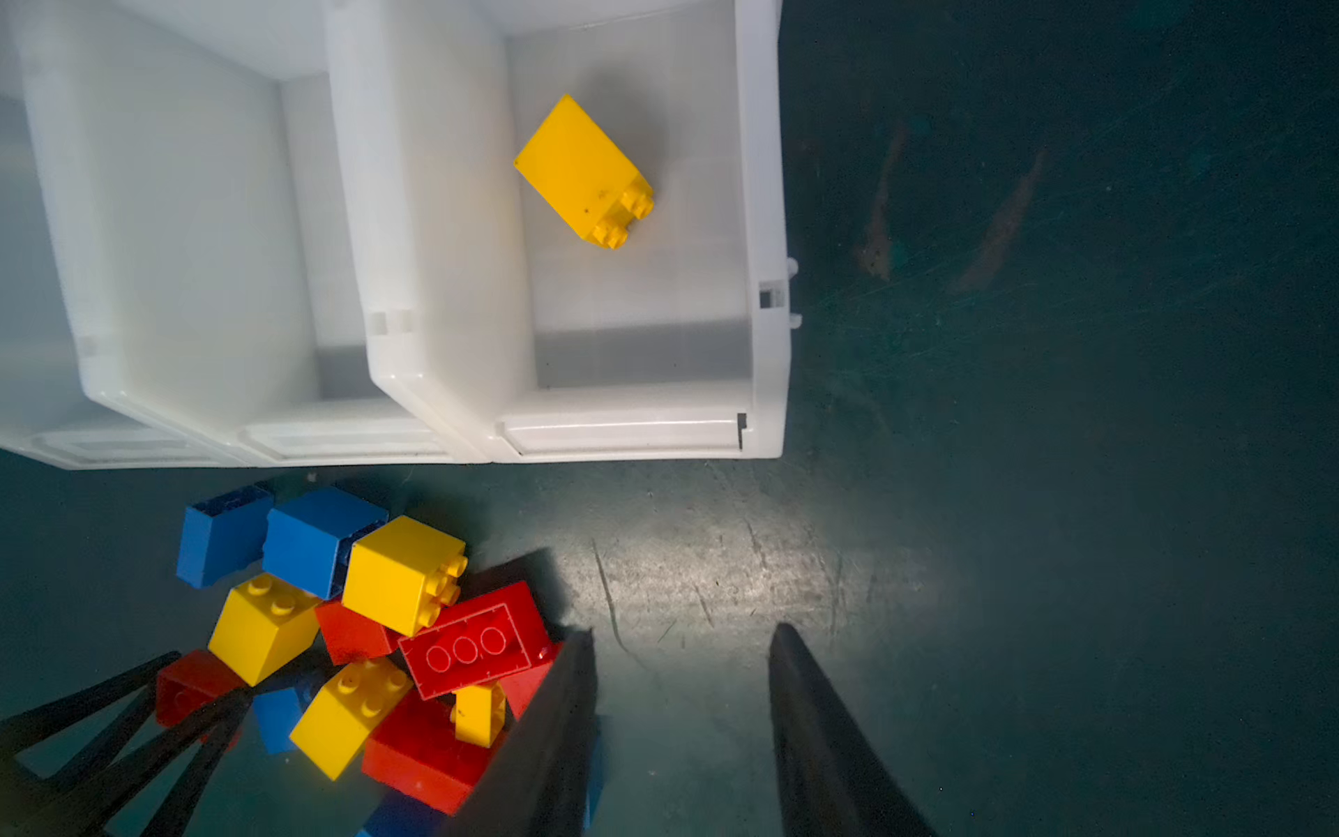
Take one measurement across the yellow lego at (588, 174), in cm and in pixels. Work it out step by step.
True span ≈ 3.2 cm
Opposite edges: (552, 208), (618, 147)
Span in pixels = √((618 − 552)² + (208 − 147)²) = 90 px
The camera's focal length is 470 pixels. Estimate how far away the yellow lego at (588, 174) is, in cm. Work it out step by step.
Depth = focal length × true span ÷ span in pixels = 470 × 3.2 ÷ 90 = 16.7 cm
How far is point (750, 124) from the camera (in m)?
0.125
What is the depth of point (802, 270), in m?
0.199
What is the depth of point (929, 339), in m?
0.195
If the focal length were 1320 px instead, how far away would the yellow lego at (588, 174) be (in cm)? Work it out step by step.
Depth = focal length × true span ÷ span in pixels = 1320 × 3.2 ÷ 90 = 46.9 cm
